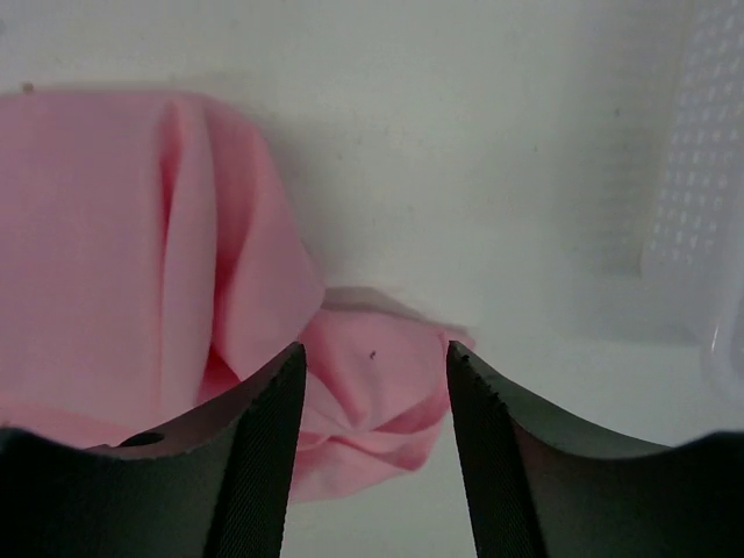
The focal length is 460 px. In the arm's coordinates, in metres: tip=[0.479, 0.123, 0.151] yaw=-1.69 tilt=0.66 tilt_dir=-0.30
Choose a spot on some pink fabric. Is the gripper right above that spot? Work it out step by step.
Pink fabric: at (112, 337)
Going straight down, the gripper lands at: (350, 267)
Gap right in the image ≈ -0.139 m
Gap up in the image ≈ -0.038 m
Image right, in the arm's axes = (cos(yaw), sin(yaw)) = (cos(-1.69), sin(-1.69)) = (-0.119, -0.993)
Image up, in the arm's axes = (-sin(yaw), cos(yaw)) = (0.993, -0.119)
Move = gap right × image right + gap up × image up = -0.139 × (-0.119, -0.993) + (-0.038) × (0.993, -0.119) = (-0.021, 0.143) m
Target = tip + move = (0.479, 0.123) + (-0.021, 0.143) = (0.458, 0.266) m
Length of the move = √((-0.021)² + 0.143²) = 0.145 m
Lined up (within 0.02 m)? 0.145 ≥ 0.02, so no
